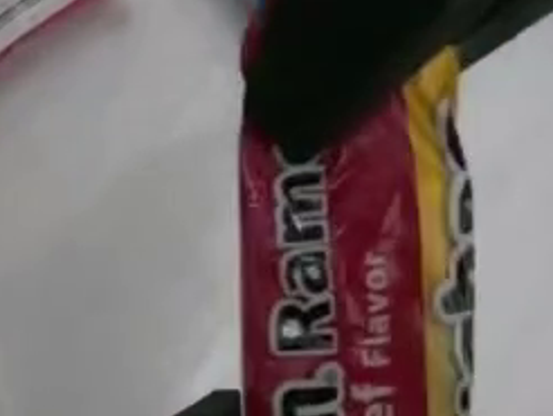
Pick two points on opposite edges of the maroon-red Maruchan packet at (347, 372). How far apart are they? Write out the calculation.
Physical size ≈ 2.9 cm
Edges: (246, 372), (470, 372)
Size in the image = 470 - 246 = 224 px
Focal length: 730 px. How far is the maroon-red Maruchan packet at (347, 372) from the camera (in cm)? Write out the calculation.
Distance = focal length × physical size / size in the image = 730 × 2.9 / 224 = 9.5 cm
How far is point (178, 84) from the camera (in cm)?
30.0
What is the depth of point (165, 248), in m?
0.285
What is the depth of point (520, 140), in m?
0.384
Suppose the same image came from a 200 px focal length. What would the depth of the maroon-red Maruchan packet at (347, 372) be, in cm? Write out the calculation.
Distance = focal length × physical size / size in the image = 200 × 2.9 / 224 = 2.6 cm
